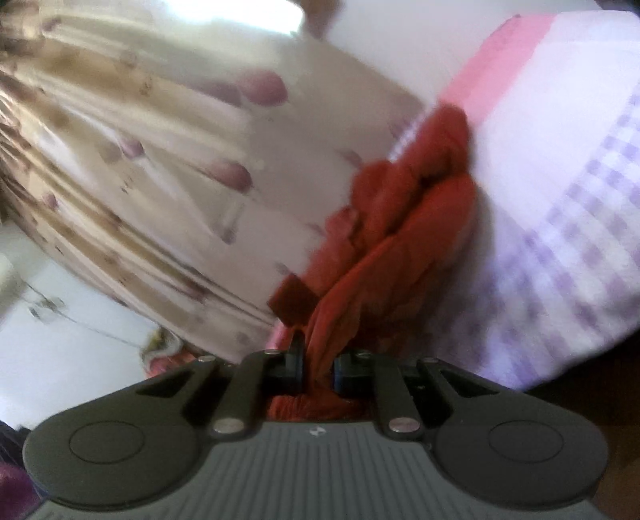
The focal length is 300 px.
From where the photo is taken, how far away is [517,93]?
0.280 metres

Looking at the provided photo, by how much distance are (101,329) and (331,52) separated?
2.084 metres

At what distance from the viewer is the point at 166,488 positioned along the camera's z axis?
3.6 cm

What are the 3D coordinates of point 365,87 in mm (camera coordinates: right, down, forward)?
(102, -440, 598)

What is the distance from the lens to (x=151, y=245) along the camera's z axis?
3.451ft

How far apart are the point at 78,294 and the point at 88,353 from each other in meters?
0.430

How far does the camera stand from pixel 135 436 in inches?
1.84

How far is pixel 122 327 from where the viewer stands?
1.680 metres

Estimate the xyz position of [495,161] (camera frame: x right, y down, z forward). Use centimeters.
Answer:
(19.7, -13.0, 28.2)

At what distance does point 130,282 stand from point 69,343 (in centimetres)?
87.9

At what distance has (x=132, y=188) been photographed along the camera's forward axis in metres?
0.930

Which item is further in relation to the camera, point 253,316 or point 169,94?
point 253,316

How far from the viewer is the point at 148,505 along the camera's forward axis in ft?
0.103

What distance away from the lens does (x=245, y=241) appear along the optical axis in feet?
3.324

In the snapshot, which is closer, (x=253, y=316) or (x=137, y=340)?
(x=253, y=316)

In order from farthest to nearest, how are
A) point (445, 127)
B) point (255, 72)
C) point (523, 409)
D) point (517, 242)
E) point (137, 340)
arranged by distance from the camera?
point (137, 340)
point (255, 72)
point (445, 127)
point (517, 242)
point (523, 409)

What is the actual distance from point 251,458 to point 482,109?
0.503 m

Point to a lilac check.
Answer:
(579,223)
